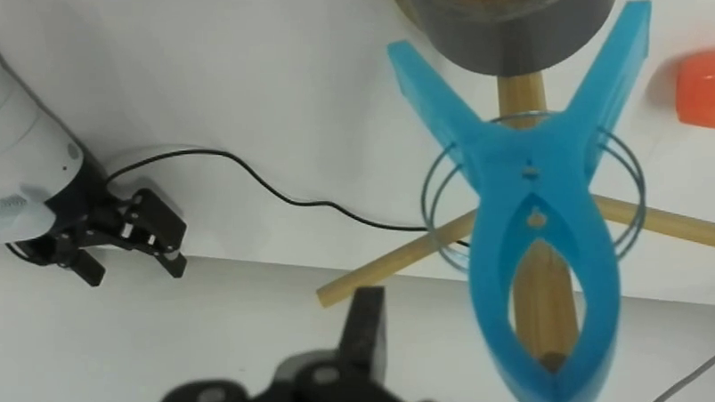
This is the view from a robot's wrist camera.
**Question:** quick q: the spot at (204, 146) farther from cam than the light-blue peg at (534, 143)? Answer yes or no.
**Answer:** Yes

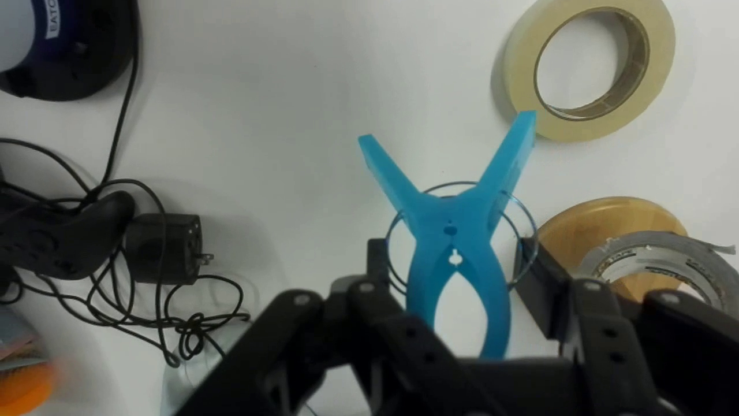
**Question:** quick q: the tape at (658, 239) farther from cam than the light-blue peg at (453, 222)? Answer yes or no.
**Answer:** Yes

